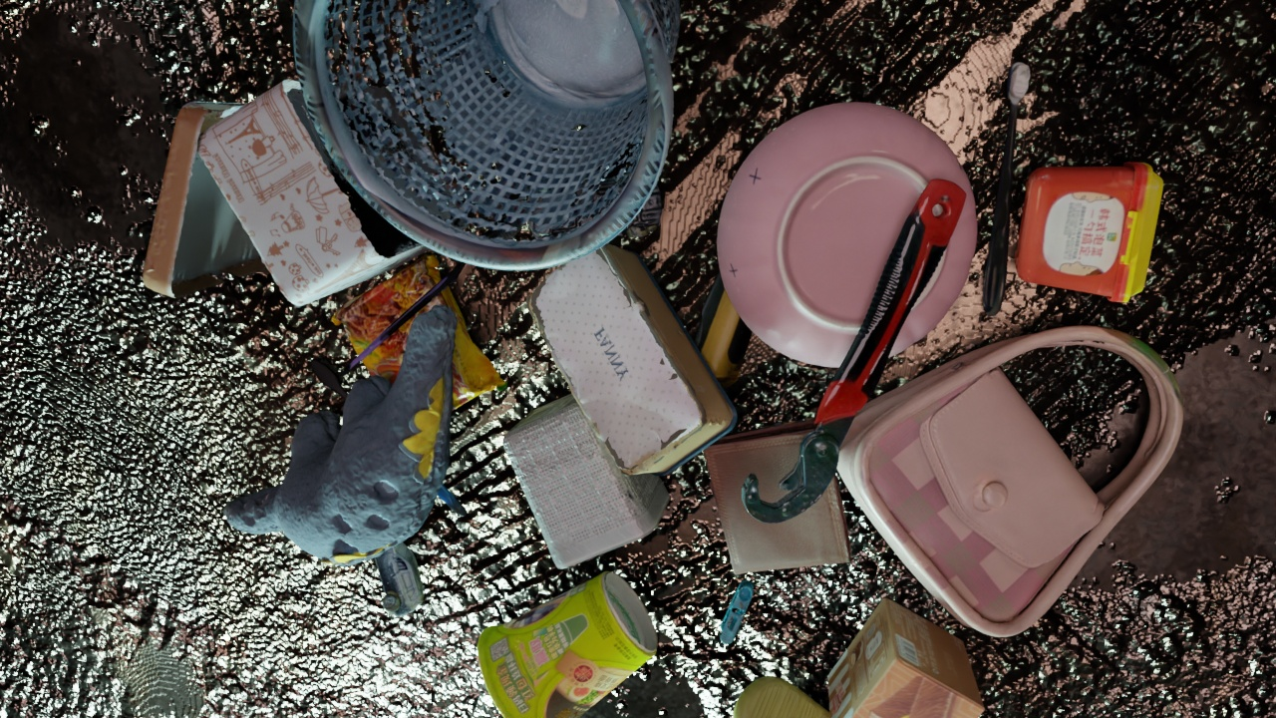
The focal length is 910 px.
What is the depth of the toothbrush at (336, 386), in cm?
80.0
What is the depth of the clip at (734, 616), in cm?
78.1
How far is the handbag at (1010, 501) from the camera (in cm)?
67.9
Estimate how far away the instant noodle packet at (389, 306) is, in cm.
75.5
